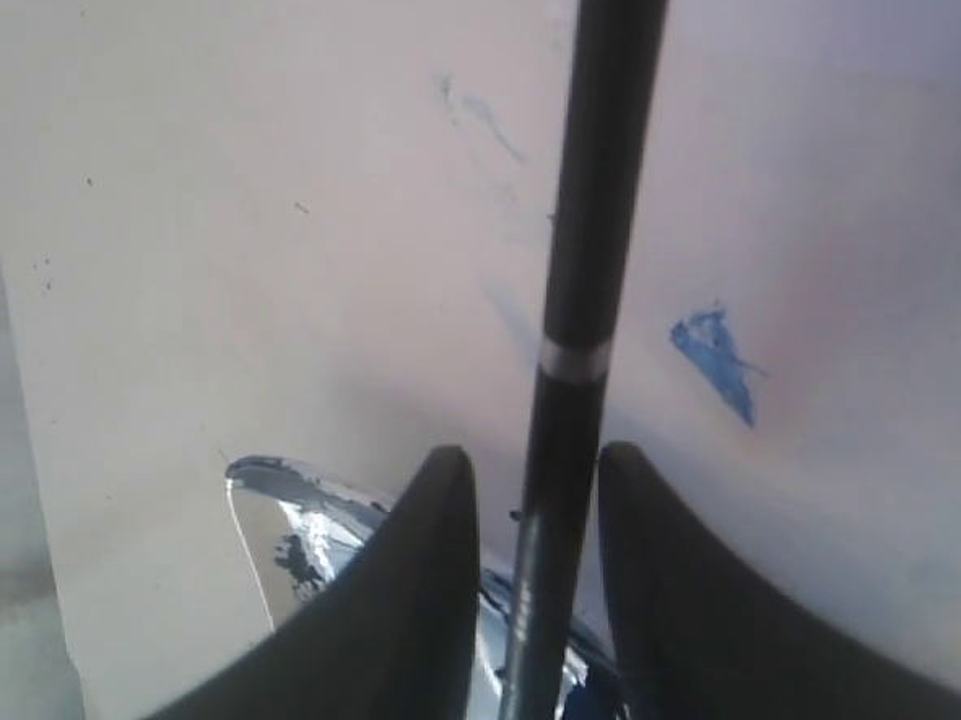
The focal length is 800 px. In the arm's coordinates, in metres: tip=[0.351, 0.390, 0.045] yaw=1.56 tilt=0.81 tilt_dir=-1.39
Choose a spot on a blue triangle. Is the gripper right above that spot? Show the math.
Blue triangle: at (714, 360)
Going straight down, the gripper lands at: (679, 413)
Gap right in the image: about 0.006 m
Gap up in the image: about 0.014 m
Image right, in the arm's axes = (cos(yaw), sin(yaw)) = (cos(1.56), sin(1.56)) = (0.011, 1.000)
Image up, in the arm's axes = (-sin(yaw), cos(yaw)) = (-1.000, 0.011)
Move = gap right * image right + gap up * image up = 0.006 * (0.011, 1.000) + 0.014 * (-1.000, 0.011) = (-0.014, 0.006) m
New position = tip + move = (0.351, 0.390) + (-0.014, 0.006) = (0.337, 0.396) m
Distance to move = sqrt((-0.014)^2 + 0.006^2) = 0.015 m
Lined up (within 0.02 m)? 0.015 < 0.02, so yes
